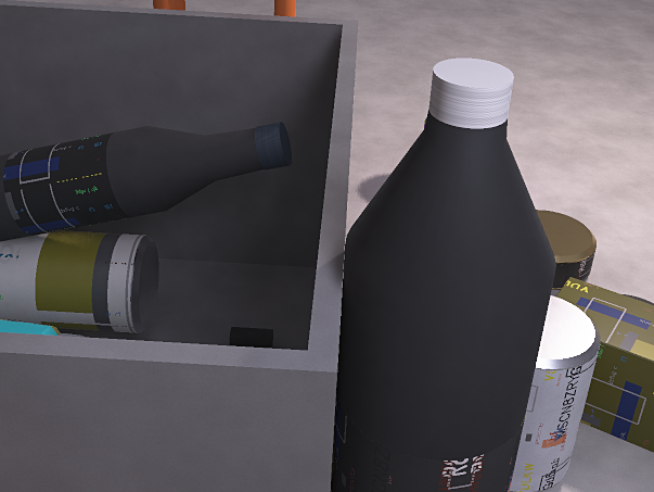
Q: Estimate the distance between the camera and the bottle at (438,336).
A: It's about 33.6 cm away.
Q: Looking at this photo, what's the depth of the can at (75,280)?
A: The camera is 63.3 cm from the can at (75,280).
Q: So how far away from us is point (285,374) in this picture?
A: Roughly 31.9 cm.
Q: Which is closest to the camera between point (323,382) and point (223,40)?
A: The nearer one is point (323,382).
